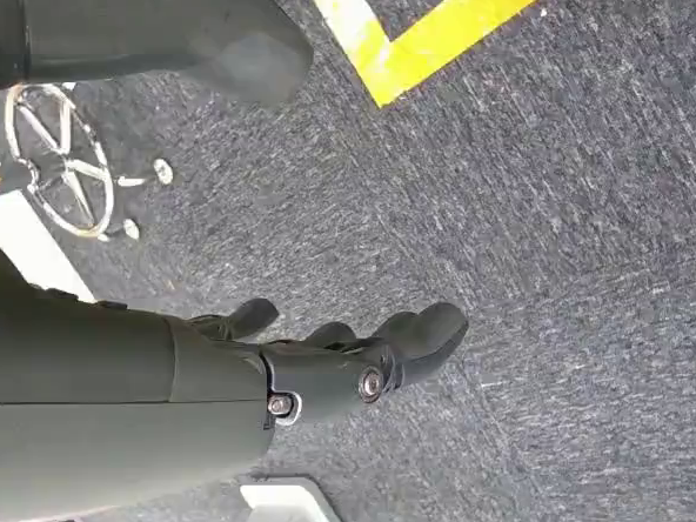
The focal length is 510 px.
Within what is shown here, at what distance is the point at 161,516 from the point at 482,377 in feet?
4.22

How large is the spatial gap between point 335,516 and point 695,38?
3.551ft

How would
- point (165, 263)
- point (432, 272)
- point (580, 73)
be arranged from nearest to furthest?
point (580, 73)
point (432, 272)
point (165, 263)

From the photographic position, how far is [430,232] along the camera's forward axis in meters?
0.72

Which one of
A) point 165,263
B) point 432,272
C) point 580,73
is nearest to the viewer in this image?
point 580,73

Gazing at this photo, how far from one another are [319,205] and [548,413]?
459mm

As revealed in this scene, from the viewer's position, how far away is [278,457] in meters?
1.15

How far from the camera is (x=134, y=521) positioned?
169.6 cm

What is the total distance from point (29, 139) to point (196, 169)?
0.45 metres

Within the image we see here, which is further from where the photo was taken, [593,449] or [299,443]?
[299,443]

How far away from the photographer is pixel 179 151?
2.900 feet

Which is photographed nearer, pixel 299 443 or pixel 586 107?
pixel 586 107

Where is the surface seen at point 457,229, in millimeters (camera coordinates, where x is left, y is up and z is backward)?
(-147, 42, -694)

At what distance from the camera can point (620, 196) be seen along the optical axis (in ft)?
1.89

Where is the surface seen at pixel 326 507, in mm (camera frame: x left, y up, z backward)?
(50, -554, -1134)

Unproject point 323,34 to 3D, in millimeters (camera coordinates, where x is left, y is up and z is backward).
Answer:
(32, 297, -666)

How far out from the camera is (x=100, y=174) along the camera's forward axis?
96.2 centimetres

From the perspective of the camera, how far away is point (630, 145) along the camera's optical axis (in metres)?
0.55

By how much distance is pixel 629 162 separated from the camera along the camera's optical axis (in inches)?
21.92

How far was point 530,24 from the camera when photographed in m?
0.55

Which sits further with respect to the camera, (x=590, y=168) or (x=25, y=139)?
(x=25, y=139)

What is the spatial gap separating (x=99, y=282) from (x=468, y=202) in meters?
0.93

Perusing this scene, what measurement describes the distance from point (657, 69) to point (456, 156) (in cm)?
22.5
